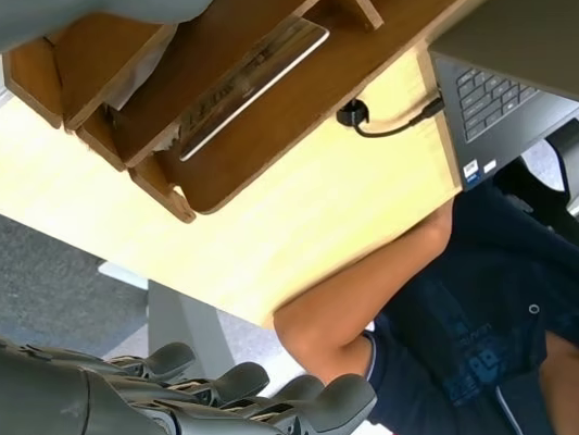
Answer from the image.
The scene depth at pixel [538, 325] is 23.6in.
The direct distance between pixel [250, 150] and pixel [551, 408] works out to 21.5in.
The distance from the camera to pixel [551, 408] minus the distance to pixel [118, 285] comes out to -37.3in.
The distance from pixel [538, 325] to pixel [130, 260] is 19.6in.
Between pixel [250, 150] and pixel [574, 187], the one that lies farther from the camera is pixel [574, 187].
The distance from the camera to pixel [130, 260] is 14.8in.
